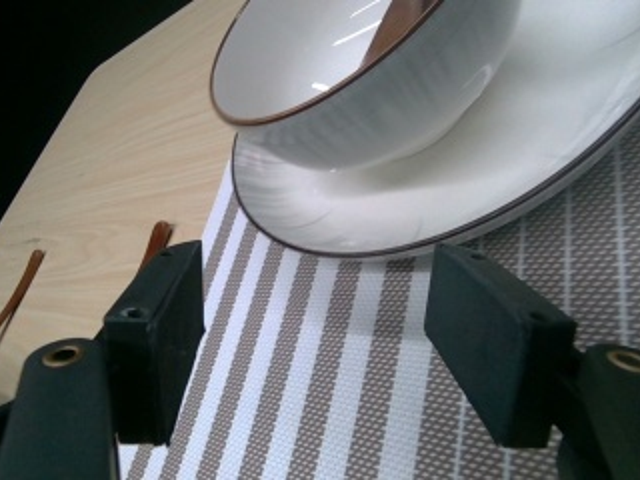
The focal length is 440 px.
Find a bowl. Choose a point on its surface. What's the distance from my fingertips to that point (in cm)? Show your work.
Where the fingertips would meet: at (307, 265), depth ≈ 11.2 cm
Bowl: at (349, 79), depth ≈ 11.6 cm
Forward = object depth - fingertip depth = 11.6 - 11.2 = 0.4 cm
Right of the fingertips ≈ 1.1 cm
Down from the fingertips ≈ -5.0 cm
Total distance = √(forward² + right² + down²) = √(0.4² + 1.1² + (-5.0)²) = 5.1 cm
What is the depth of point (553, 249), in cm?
13.5
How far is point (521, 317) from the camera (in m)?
0.067
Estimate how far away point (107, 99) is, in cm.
57.0
